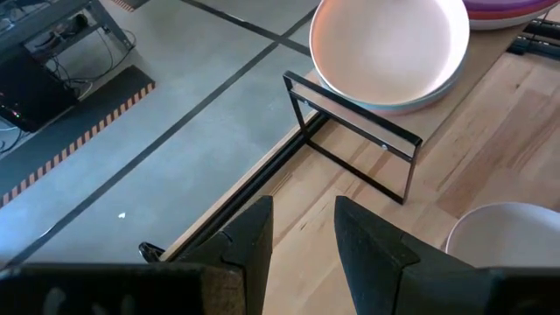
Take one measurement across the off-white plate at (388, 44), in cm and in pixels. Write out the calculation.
True size ~ 18.4 cm
Opposite edges: (311, 52), (465, 52)
Apparent size = 465 - 311 = 154 px
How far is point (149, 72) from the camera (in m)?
2.40
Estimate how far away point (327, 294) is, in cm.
39.5
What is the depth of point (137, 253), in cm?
149.7
